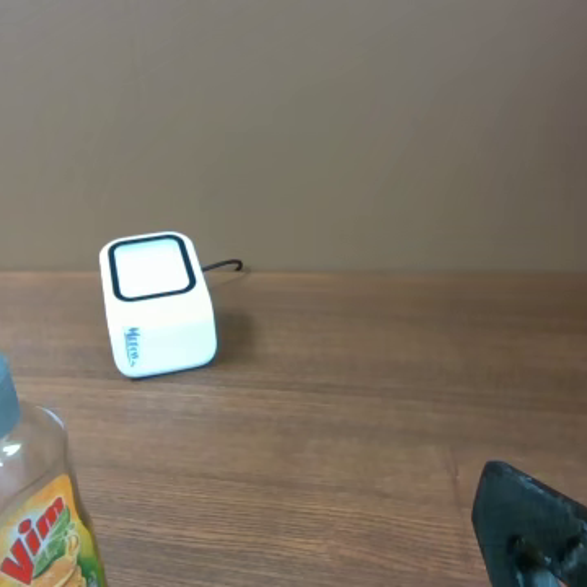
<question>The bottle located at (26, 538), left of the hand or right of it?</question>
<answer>left</answer>
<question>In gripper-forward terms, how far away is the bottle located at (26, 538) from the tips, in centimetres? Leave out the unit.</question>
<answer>6.4</answer>
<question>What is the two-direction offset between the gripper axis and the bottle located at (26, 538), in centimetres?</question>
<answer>left by 7.0 / down by 8.9</answer>
